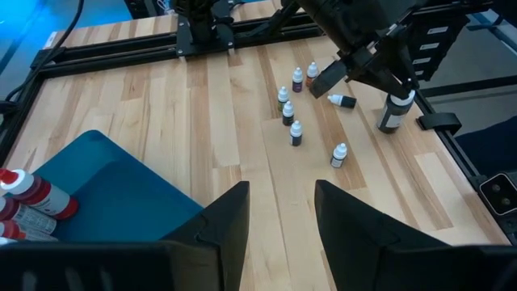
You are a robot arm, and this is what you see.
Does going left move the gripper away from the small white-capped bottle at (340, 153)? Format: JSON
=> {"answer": true}
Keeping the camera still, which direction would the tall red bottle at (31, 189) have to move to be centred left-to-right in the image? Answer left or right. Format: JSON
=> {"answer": "right"}
